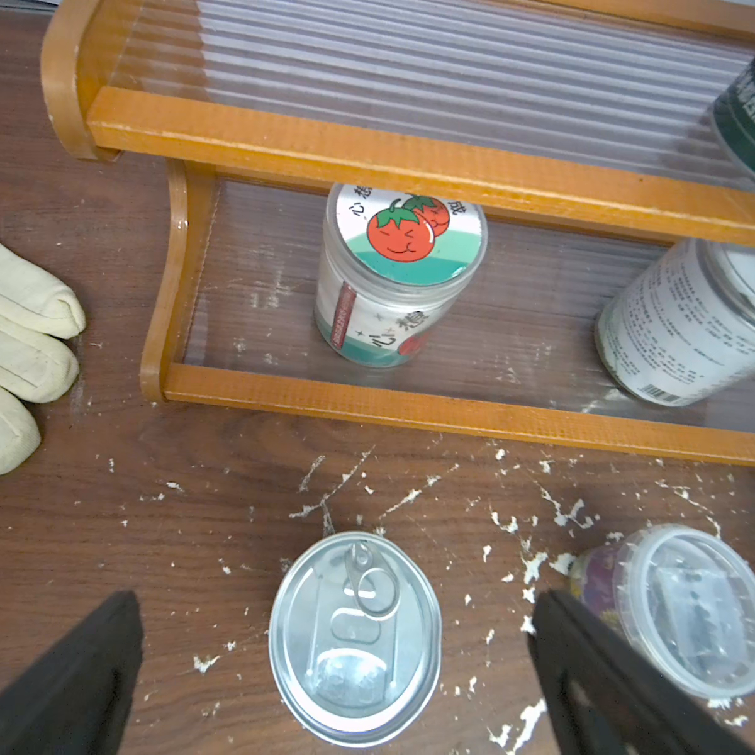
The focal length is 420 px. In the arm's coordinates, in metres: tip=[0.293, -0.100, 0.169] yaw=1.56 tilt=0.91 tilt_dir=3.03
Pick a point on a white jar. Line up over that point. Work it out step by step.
White jar: pixel (729, 320)
Where the gripper would land: (303, 598)
Error right in the picture ≈ 0.215 m
Error up in the picture ≈ 0.120 m
Picture right, in the arm's axes = (cos(yaw), sin(yaw)) = (cos(1.56), sin(1.56)) = (0.011, 1.000)
Picture up, in the arm's axes = (-sin(yaw), cos(yaw)) = (-1.000, 0.011)
Move = error right × picture right + error up × picture up = 0.215 × (0.011, 1.000) + 0.120 × (-1.000, 0.011) = (-0.118, 0.216) m
New position = tip + move = (0.293, -0.100) + (-0.118, 0.216) = (0.175, 0.116) m
Length of the move = √((-0.118)² + 0.216²) = 0.246 m
Already lined up (within 0.02 m)? 0.246 ≥ 0.02, so no
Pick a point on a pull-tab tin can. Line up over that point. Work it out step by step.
Pull-tab tin can: pixel (355, 637)
Where the gripper would land: (303, 598)
Error right in the picture ≈ 0.023 m
Error up in the picture ≈ -0.014 m
Picture right, in the arm's axes = (cos(yaw), sin(yaw)) = (cos(1.56), sin(1.56)) = (0.011, 1.000)
Picture up, in the arm's axes = (-sin(yaw), cos(yaw)) = (-1.000, 0.011)
Move = error right × picture right + error up × picture up = 0.023 × (0.011, 1.000) + (-0.014) × (-1.000, 0.011) = (0.014, 0.023) m
New position = tip + move = (0.293, -0.100) + (0.014, 0.023) = (0.307, -0.077) m
Length of the move = √(0.014² + 0.023²) = 0.027 m
Already lined up (within 0.02 m)? 0.027 ≥ 0.02, so no
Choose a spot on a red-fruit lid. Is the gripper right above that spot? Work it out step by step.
Red-fruit lid: pixel (399, 274)
Where the gripper would land: (303, 598)
Error right in the picture ≈ 0.040 m
Error up in the picture ≈ 0.130 m
Picture right, in the arm's axes = (cos(yaw), sin(yaw)) = (cos(1.56), sin(1.56)) = (0.011, 1.000)
Picture up, in the arm's axes = (-sin(yaw), cos(yaw)) = (-1.000, 0.011)
Move = error right × picture right + error up × picture up = 0.040 × (0.011, 1.000) + 0.130 × (-1.000, 0.011) = (-0.130, 0.041) m
New position = tip + move = (0.293, -0.100) + (-0.130, 0.041) = (0.163, -0.059) m
Length of the move = √((-0.130)² + 0.041²) = 0.136 m
Lined up (within 0.02 m)? 0.136 ≥ 0.02, so no
